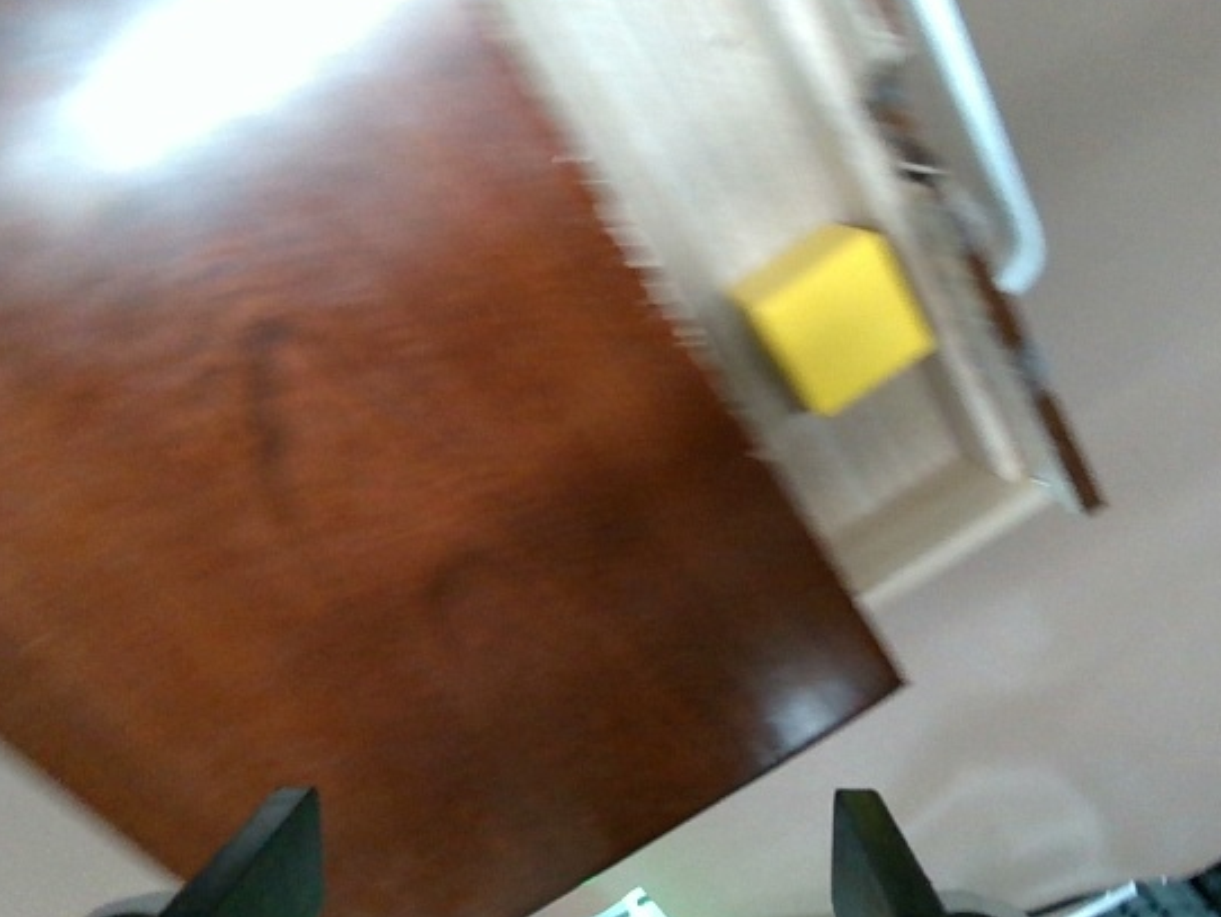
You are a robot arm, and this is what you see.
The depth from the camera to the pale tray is 31.0 centimetres.
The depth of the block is 30.9 centimetres.
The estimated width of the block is 5.5 centimetres.
